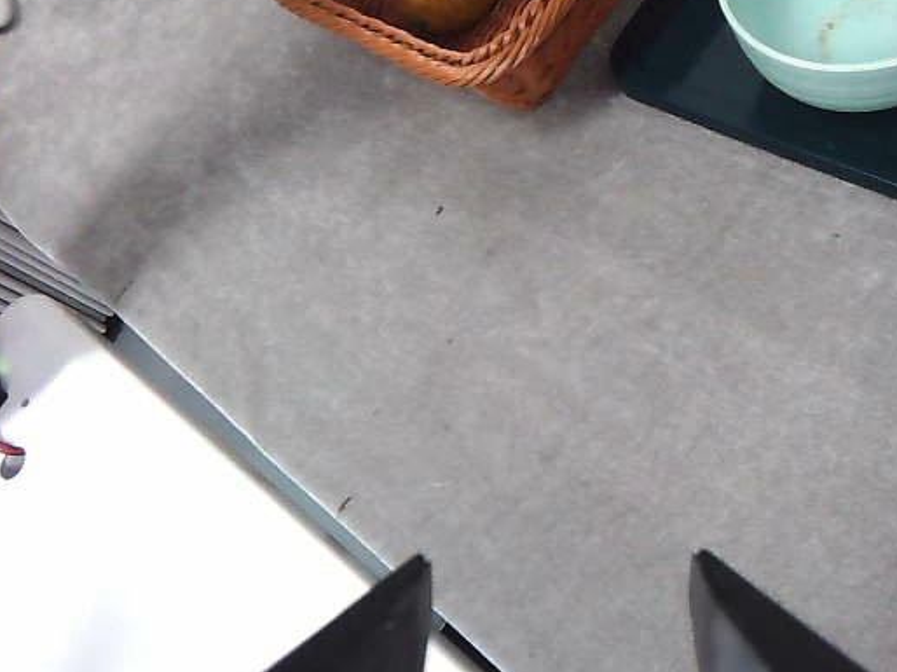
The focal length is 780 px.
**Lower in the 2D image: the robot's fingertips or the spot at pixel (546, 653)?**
The spot at pixel (546, 653).

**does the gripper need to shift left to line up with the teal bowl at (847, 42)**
No.

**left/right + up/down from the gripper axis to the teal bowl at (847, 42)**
Right: 131 mm, then up: 89 mm.

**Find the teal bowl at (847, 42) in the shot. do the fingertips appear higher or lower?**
Lower.

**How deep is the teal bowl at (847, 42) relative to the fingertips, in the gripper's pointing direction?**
284 mm.

